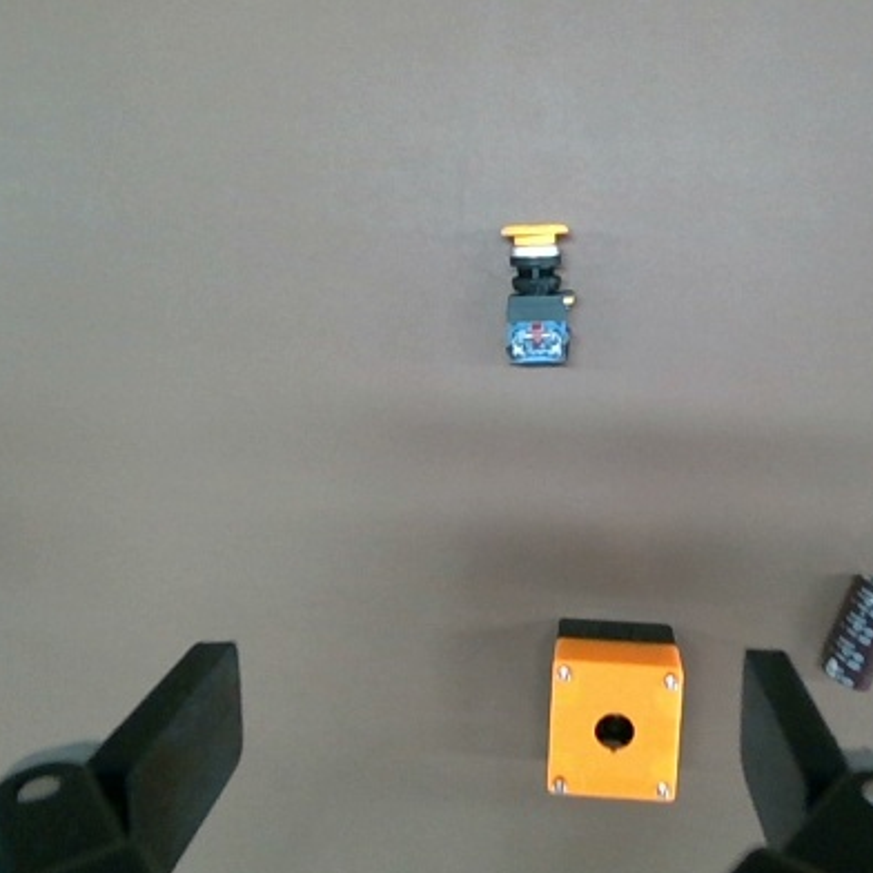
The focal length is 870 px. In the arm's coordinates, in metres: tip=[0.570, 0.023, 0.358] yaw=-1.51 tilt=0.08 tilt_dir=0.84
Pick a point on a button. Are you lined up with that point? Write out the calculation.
Button: pixel (540, 299)
Going straight down, the gripper lands at: (567, 422)
Offset right in the image ≈ -0.014 m
Offset up in the image ≈ 0.074 m
Image right, in the arm's axes = (cos(yaw), sin(yaw)) = (cos(-1.51), sin(-1.51)) = (0.061, -0.998)
Image up, in the arm's axes = (-sin(yaw), cos(yaw)) = (0.998, 0.061)
Move = offset right * image right + offset up * image up = -0.014 * (0.061, -0.998) + 0.074 * (0.998, 0.061) = (0.073, 0.018) m
New position = tip + move = (0.570, 0.023) + (0.073, 0.018) = (0.643, 0.041) m
Length of the move = sqrt(0.073^2 + 0.018^2) = 0.075 m
Lined up (within 0.02 m)? 0.075 >= 0.02, so no
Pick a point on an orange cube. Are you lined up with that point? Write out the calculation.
Orange cube: pixel (615, 711)
Going straight down, the gripper lands at: (567, 422)
Offset right in the image ≈ 0.028 m
Offset up in the image ≈ -0.153 m
Image right, in the arm's axes = (cos(yaw), sin(yaw)) = (cos(-1.51), sin(-1.51)) = (0.061, -0.998)
Image up, in the arm's axes = (-sin(yaw), cos(yaw)) = (0.998, 0.061)
Move = offset right * image right + offset up * image up = 0.028 * (0.061, -0.998) + (-0.153) * (0.998, 0.061) = (-0.151, -0.037) m
New position = tip + move = (0.570, 0.023) + (-0.151, -0.037) = (0.419, -0.014) m
Length of the move = sqrt((-0.151)^2 + (-0.037)^2) = 0.155 m
Lined up (within 0.02 m)? 0.155 >= 0.02, so no
